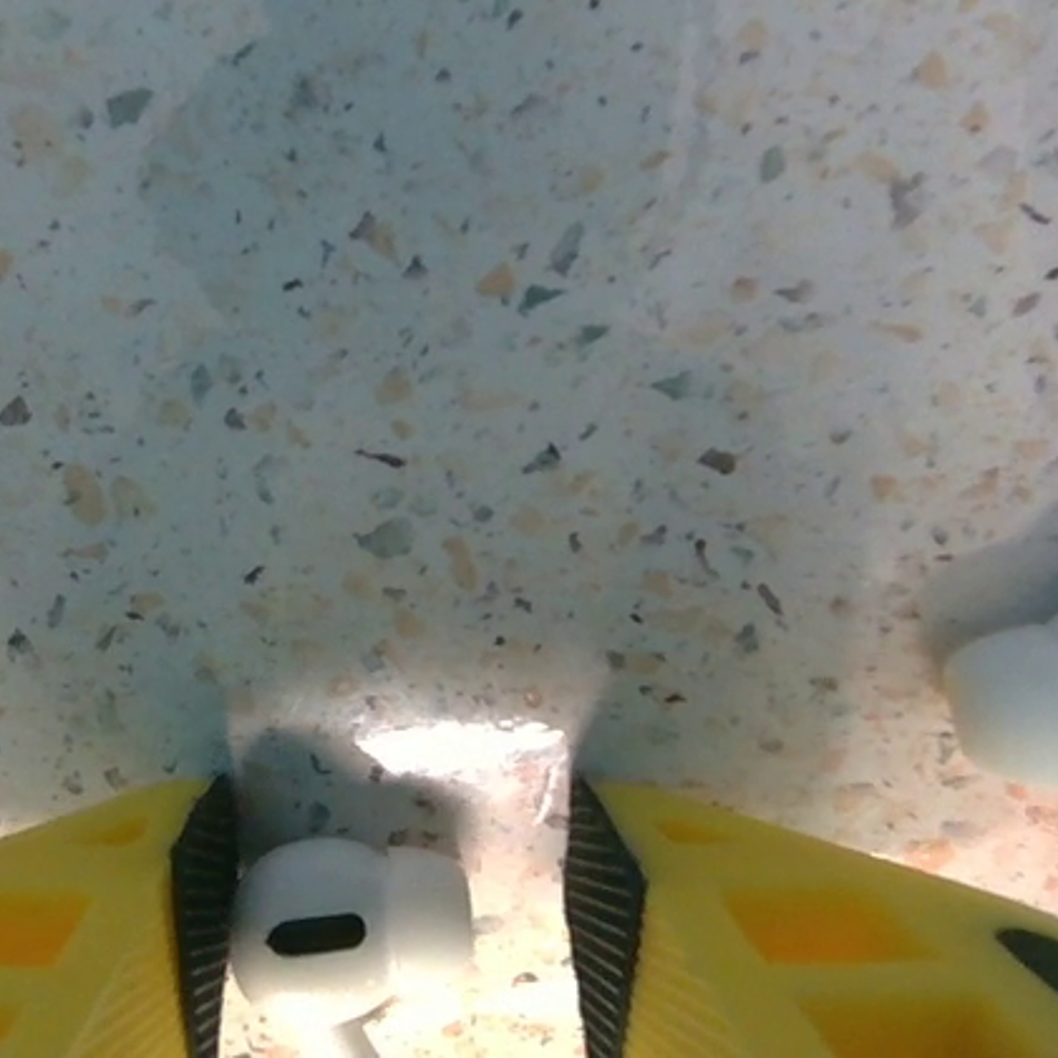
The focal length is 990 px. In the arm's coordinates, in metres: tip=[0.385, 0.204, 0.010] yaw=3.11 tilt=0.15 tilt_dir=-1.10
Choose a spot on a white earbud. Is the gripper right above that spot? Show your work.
White earbud: pixel (323, 925)
Where the gripper would land: (398, 829)
Gap right in the picture ≈ -0.005 m
Gap up in the picture ≈ -0.001 m
Picture right, in the arm's axes = (cos(yaw), sin(yaw)) = (cos(3.11), sin(3.11)) = (-1.000, 0.032)
Picture up, in the arm's axes = (-sin(yaw), cos(yaw)) = (-0.032, -1.000)
Move = gap right · picture right + gap up · picture up = -0.005 · (-1.000, 0.032) + (-0.001) · (-0.032, -1.000) = (0.005, 0.001) m
New position = tip + move = (0.385, 0.204) + (0.005, 0.001) = (0.390, 0.205) m
Length of the move = √(0.005² + 0.001²) = 0.005 m
Lined up (within 0.02 m)? 0.005 < 0.02, so yes
